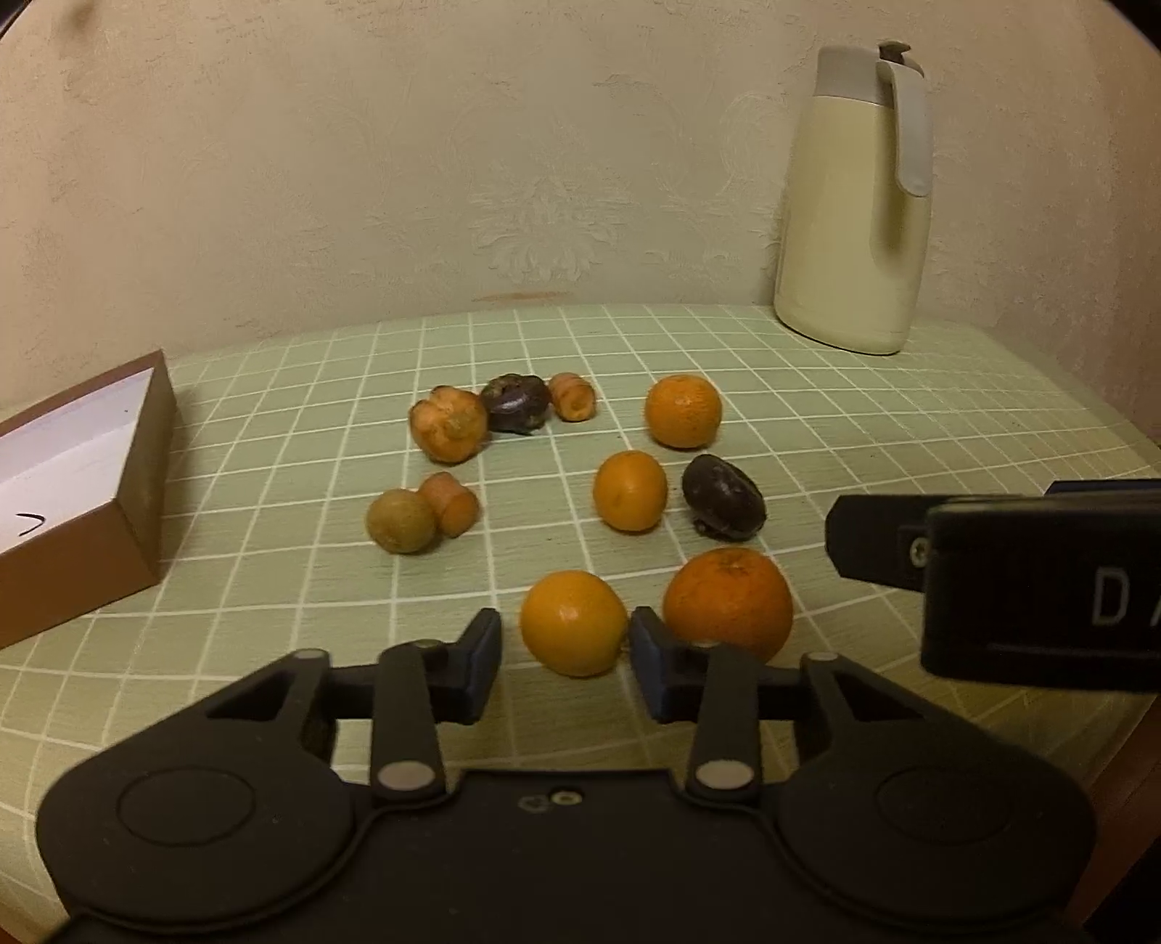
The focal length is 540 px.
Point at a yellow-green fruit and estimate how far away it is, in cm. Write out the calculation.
Location: (400, 522)
Opposite edges: (377, 498), (425, 547)
Span in pixels = √((425 − 377)² + (547 − 498)²) = 69 px
Real span ≈ 2.6 cm
Depth = focal length × real span ÷ span in pixels = 540 × 2.6 ÷ 69 = 20.3 cm
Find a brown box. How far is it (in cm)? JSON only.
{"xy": [110, 519], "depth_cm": 15.8}
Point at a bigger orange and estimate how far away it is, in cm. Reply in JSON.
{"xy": [731, 595], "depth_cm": 15.1}
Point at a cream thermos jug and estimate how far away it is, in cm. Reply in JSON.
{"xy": [856, 221], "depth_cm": 33.5}
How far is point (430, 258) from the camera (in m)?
0.423
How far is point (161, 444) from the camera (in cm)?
25.1
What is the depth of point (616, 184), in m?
0.413
